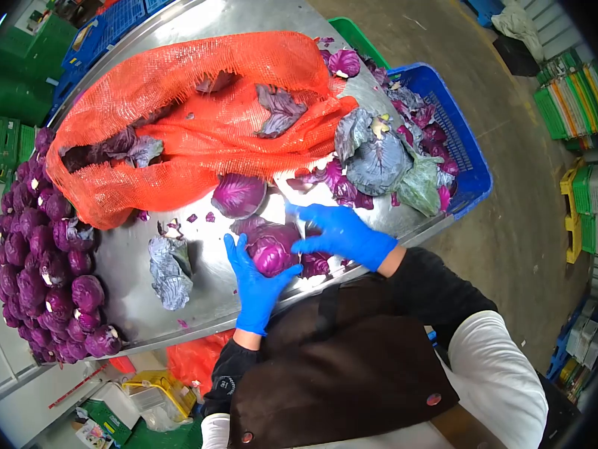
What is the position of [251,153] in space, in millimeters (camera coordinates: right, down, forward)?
(-94, -142, 437)

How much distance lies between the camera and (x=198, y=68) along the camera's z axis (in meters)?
0.351

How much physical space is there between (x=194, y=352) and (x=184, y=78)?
1.471 m

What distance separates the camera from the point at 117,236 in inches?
22.17

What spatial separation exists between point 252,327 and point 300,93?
1.713 feet

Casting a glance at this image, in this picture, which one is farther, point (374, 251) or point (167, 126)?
point (167, 126)

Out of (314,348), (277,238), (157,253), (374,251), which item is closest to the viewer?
(314,348)

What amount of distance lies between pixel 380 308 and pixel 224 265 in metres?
0.372

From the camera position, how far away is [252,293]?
38.0 centimetres

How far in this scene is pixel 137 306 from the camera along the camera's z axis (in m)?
0.567

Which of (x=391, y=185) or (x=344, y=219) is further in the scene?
(x=391, y=185)

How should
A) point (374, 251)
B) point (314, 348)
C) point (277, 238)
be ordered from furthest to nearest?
1. point (277, 238)
2. point (374, 251)
3. point (314, 348)

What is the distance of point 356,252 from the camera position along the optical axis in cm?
33.6

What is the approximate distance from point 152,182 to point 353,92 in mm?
527

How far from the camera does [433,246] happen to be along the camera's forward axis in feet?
4.628

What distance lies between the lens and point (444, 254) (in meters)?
1.488

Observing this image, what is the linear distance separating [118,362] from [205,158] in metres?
3.183

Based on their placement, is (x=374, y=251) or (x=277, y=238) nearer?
(x=374, y=251)

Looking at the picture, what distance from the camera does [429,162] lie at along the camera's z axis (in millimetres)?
406

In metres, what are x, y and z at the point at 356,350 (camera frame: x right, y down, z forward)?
(0.071, 0.151, 0.241)

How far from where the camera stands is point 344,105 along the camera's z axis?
39.7 centimetres

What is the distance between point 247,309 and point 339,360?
203mm

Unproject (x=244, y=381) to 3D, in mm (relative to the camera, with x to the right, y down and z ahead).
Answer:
(-71, 212, 251)
